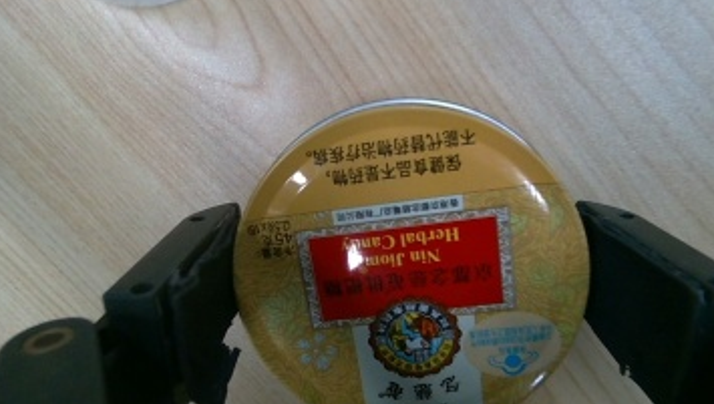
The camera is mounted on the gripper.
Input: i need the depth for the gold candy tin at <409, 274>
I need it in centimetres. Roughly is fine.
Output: 7 cm
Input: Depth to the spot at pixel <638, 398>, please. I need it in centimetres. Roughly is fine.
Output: 11 cm
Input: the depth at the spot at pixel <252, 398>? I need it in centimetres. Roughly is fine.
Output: 12 cm
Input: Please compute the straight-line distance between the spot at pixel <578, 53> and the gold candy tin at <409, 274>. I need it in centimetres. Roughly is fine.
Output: 6 cm
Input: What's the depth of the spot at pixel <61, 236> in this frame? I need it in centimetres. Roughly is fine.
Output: 12 cm
